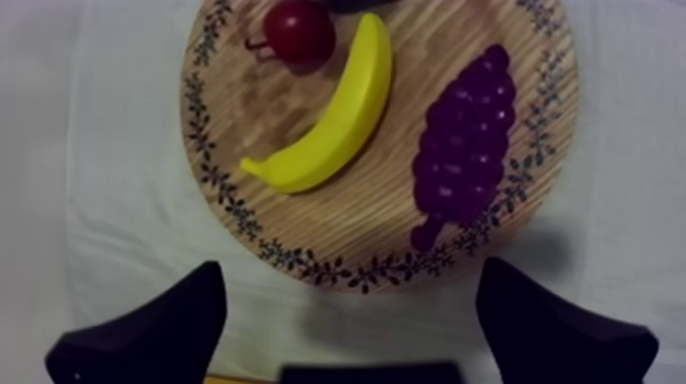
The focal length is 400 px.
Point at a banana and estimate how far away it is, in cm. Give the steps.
Position in the image: (305, 162)
Opposite edges: (272, 187), (390, 48)
Apparent span = sqrt((390 - 272)^2 + (187 - 48)^2) = 182 px
Physical span ≈ 13.2 cm
Distance from the camera = focal length * physical span / apparent span = 400 * 13.2 / 182 = 29.0 cm
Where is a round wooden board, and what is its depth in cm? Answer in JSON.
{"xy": [327, 234], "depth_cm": 30.7}
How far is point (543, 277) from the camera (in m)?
0.260
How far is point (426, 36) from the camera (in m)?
0.272
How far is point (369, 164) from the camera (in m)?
0.296
